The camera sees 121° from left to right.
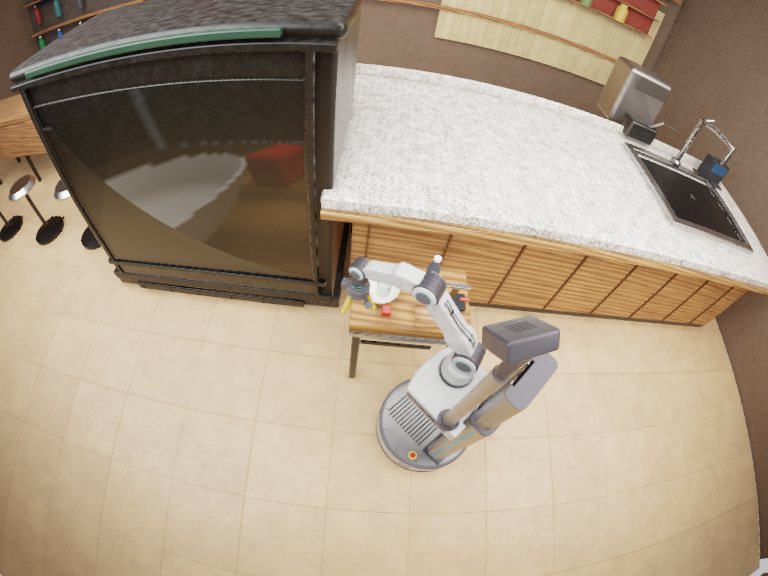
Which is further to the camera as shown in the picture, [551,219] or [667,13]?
[667,13]

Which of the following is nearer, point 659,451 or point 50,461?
point 50,461

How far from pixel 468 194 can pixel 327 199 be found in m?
0.723

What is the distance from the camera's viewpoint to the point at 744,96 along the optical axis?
2366mm

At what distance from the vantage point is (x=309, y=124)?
1362mm

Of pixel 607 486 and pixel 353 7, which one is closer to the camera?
pixel 353 7

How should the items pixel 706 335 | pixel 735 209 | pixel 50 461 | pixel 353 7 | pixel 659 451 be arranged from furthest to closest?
pixel 706 335 > pixel 735 209 > pixel 659 451 > pixel 50 461 > pixel 353 7

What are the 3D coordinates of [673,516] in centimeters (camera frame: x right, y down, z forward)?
(235.9, 186.2, 187.4)

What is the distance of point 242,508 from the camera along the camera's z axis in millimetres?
1793

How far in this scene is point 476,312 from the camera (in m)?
2.770

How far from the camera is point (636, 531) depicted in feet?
6.010

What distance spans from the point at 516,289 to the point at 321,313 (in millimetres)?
1444

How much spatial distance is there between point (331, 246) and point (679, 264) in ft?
7.540

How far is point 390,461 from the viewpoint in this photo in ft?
6.832

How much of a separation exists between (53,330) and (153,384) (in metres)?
1.235

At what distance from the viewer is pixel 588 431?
7.505ft

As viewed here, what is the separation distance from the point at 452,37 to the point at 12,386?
20.976 feet

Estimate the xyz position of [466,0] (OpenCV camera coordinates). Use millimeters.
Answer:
(1099, -3829, 3704)

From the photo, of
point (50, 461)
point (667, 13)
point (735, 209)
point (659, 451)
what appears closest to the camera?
point (50, 461)

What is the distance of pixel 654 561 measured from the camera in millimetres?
1673

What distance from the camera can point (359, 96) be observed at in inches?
90.71

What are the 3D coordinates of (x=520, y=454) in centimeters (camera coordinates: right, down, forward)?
(92.4, 112.7, 217.0)

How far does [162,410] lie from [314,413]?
1059mm
